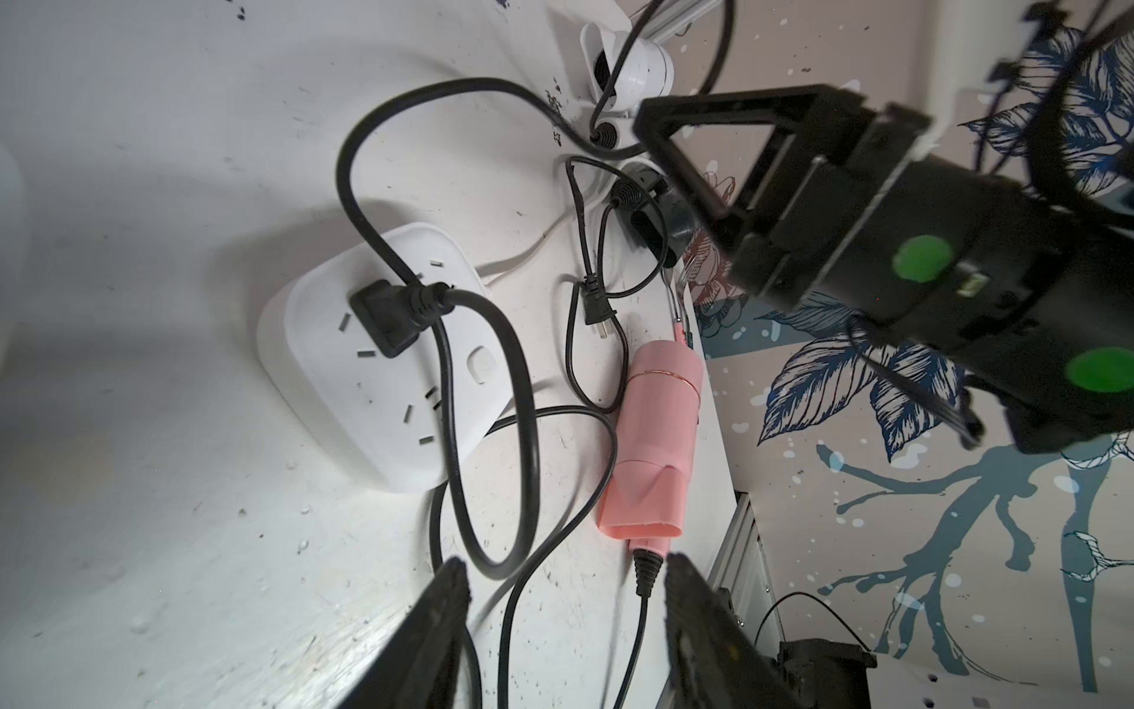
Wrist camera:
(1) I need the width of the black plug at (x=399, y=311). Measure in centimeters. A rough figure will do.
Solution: roughly 3 cm
